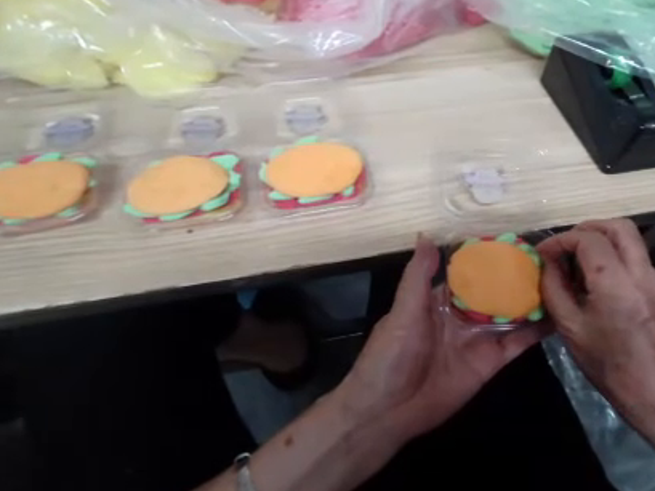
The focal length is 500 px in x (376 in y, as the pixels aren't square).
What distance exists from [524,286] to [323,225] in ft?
0.472

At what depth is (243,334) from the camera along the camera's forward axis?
928 mm

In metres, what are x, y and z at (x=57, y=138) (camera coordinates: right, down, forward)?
(-0.207, -0.117, 0.450)

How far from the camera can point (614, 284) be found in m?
0.233

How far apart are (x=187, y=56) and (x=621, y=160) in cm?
37.9

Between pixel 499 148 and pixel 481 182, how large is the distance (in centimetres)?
5.6

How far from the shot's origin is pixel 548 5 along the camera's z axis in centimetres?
39.3

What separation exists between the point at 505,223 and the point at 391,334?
0.397ft

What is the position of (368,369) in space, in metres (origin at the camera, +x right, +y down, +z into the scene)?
(0.025, 0.085, 0.292)

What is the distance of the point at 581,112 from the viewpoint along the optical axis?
1.143ft

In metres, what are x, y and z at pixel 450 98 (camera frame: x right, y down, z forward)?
(0.103, -0.168, 0.404)

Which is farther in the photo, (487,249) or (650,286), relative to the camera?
(487,249)

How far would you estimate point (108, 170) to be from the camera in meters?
0.418

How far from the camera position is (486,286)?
0.959 feet

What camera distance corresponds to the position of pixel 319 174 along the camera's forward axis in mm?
338

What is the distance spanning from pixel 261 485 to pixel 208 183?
21.9cm

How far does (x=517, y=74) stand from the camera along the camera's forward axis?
40.8 centimetres

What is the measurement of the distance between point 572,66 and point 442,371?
0.309m

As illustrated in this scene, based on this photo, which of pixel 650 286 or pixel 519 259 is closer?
pixel 650 286

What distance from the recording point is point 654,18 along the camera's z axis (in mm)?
368
